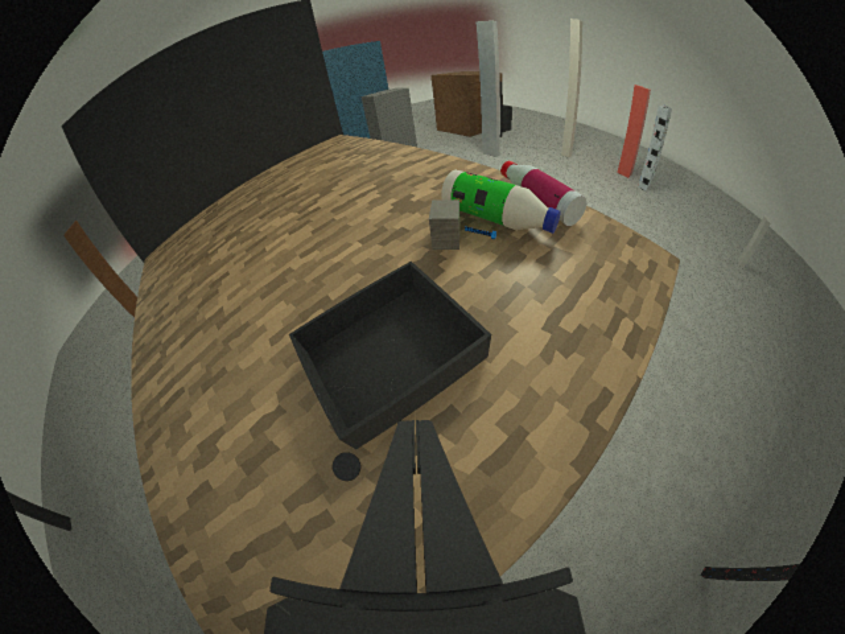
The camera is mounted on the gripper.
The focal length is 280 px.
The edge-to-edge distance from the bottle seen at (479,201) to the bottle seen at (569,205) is 16 millimeters.
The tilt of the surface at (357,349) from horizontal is 0°.
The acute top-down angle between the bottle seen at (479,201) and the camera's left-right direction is 38°.
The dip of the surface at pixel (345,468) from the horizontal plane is 0°.
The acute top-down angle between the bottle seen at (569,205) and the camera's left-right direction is 65°.
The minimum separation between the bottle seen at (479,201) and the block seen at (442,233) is 20 millimeters.
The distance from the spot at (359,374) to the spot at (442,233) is 181 millimeters.
